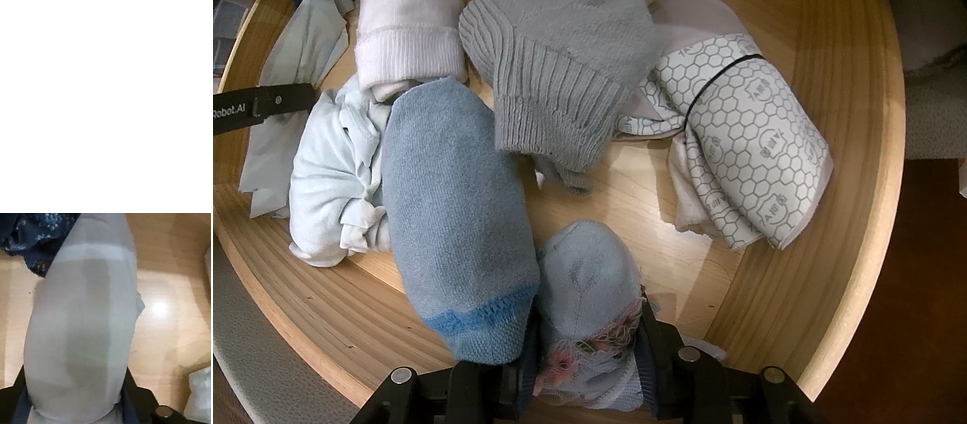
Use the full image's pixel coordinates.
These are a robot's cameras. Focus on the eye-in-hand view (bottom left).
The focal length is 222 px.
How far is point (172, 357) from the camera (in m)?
0.142
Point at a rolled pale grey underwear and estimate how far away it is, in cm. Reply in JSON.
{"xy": [83, 313], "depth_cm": 9.0}
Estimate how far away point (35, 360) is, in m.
0.096
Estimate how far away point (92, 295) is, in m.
0.091
